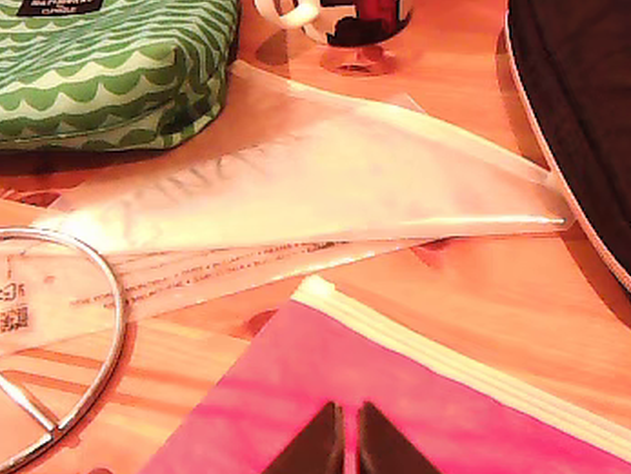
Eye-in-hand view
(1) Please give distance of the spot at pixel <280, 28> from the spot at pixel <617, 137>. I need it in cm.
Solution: 23.3 cm
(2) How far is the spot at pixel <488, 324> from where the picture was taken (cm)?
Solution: 33.4 cm
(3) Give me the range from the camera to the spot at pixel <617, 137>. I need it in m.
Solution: 0.338 m
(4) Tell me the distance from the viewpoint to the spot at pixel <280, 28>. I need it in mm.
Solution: 499 mm
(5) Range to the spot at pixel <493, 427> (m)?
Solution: 0.302 m
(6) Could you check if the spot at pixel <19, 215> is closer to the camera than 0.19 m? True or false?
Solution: False
